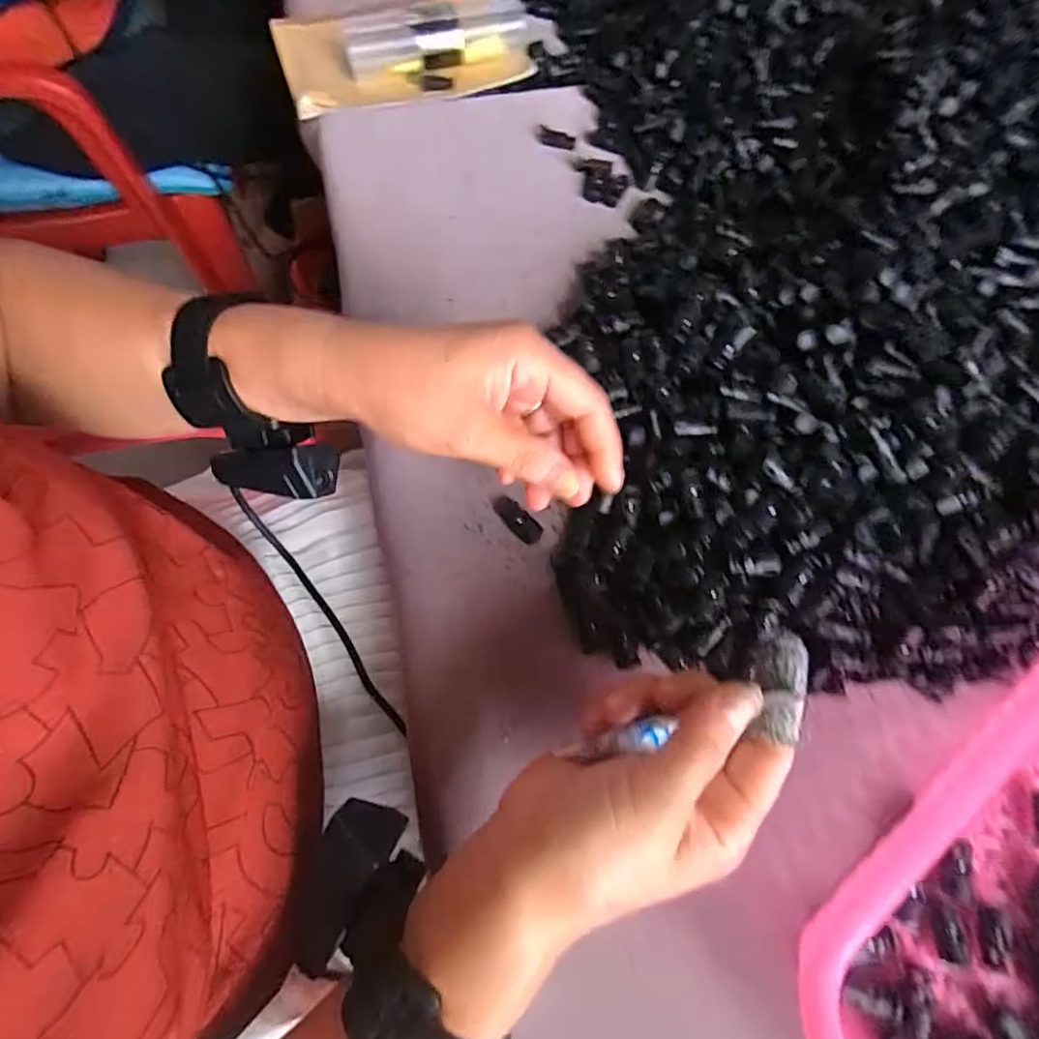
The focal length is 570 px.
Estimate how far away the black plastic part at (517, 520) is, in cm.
34.1
